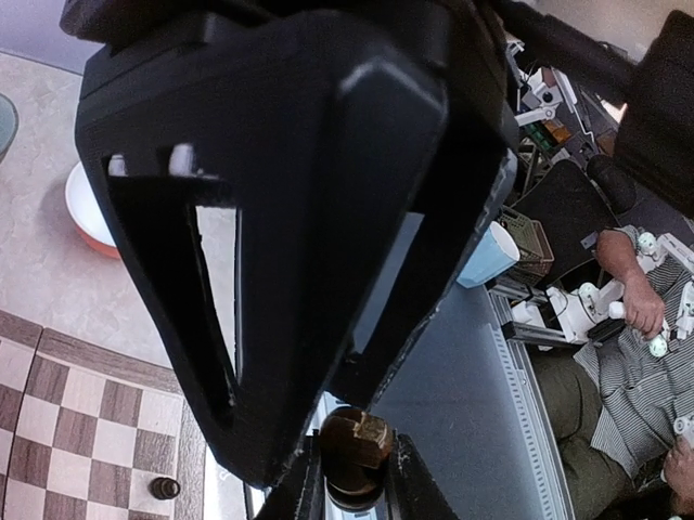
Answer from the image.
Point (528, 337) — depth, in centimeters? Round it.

The depth is 69 cm.

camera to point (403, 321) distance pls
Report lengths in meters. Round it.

About 0.09 m.

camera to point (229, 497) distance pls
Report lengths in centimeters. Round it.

Roughly 26 cm.

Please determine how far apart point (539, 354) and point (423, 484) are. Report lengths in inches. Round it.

About 31 in apart.

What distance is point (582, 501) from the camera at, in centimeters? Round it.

The depth is 55 cm.

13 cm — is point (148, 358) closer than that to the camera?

No.

